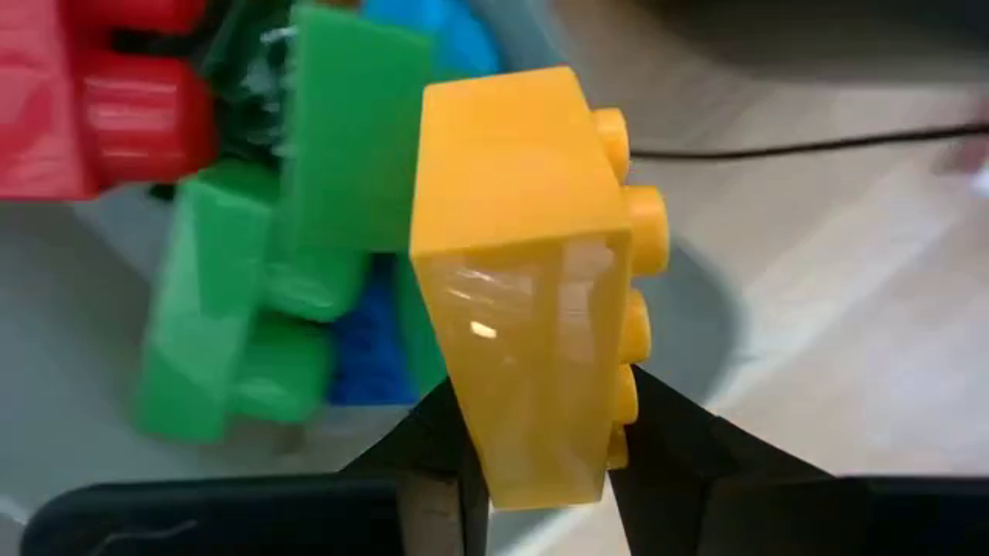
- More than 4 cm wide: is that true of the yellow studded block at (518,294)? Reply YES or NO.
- NO.
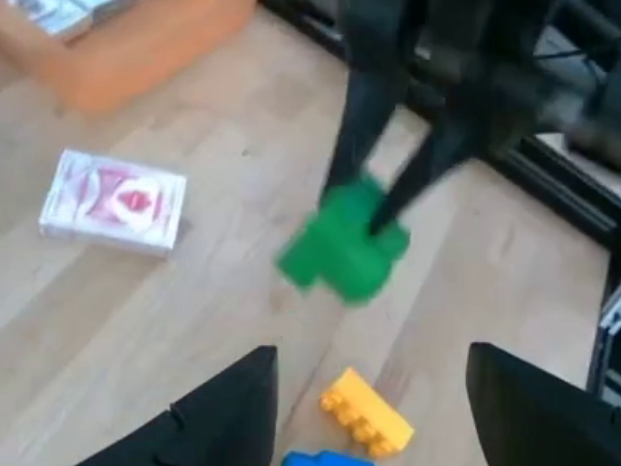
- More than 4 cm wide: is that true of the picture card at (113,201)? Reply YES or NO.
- YES.
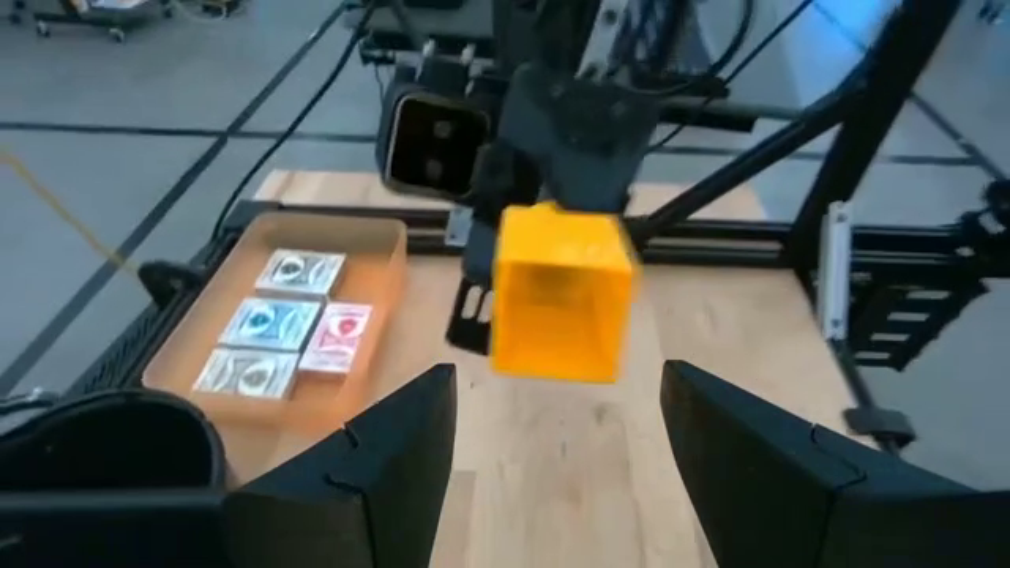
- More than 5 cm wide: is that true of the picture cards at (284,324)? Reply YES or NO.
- YES.
